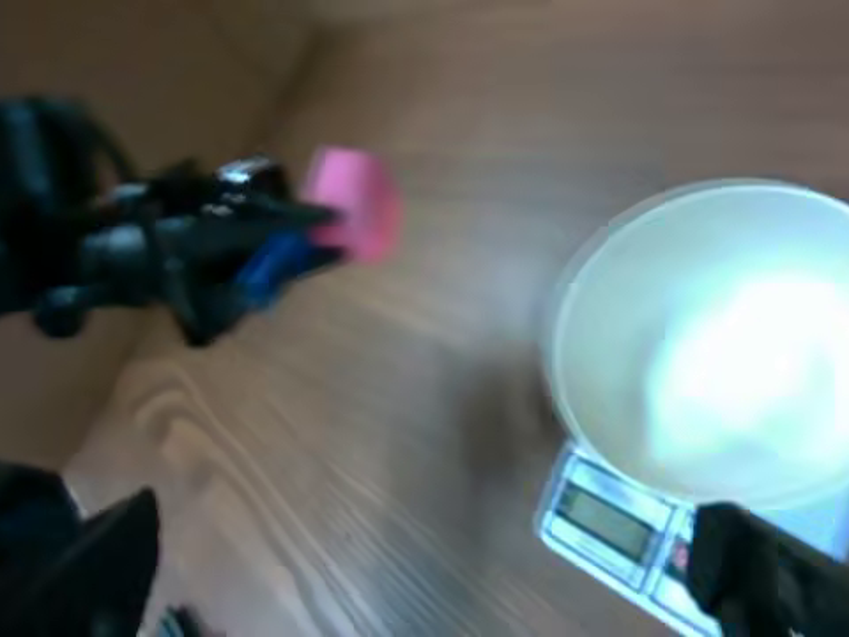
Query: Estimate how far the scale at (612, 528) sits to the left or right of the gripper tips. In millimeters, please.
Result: right 108
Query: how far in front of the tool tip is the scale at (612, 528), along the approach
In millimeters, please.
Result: 192
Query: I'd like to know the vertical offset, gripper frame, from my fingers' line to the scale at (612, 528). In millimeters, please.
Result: down 189
